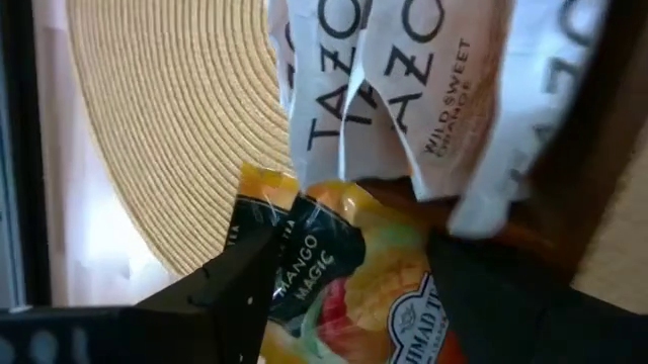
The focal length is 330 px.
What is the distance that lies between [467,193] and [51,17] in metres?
0.28

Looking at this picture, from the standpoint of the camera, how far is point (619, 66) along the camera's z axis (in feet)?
0.35

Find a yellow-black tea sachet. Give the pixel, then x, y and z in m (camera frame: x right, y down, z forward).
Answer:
(334, 278), at (0.003, 0.031, 0.108)

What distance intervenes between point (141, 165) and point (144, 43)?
7.4 cm

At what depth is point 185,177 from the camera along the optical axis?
0.20 meters

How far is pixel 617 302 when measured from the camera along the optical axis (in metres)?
0.12

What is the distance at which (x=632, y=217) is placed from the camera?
11.5 centimetres

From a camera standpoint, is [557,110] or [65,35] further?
[65,35]

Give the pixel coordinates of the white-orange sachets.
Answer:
(425, 91)

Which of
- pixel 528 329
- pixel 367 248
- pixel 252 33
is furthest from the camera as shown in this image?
pixel 252 33

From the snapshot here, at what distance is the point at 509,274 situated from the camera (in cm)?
7.3

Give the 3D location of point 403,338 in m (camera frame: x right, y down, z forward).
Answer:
(0.025, 0.049, 0.104)

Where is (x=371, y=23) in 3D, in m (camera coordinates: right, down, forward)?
(0.009, -0.033, 0.066)

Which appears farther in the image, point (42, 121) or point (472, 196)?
point (42, 121)

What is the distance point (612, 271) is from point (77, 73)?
30.8 cm

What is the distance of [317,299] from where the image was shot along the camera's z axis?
0.362ft

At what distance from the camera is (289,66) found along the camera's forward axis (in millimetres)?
82

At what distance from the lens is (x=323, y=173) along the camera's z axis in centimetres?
8.8
